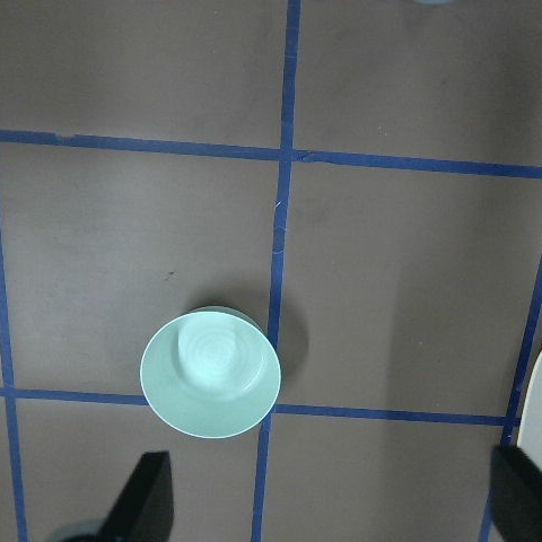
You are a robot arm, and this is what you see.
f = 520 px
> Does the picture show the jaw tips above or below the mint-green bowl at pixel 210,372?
below
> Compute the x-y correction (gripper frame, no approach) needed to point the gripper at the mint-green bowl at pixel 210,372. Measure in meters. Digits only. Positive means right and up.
-0.088, -0.068
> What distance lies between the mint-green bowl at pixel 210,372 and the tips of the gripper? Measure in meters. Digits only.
0.338
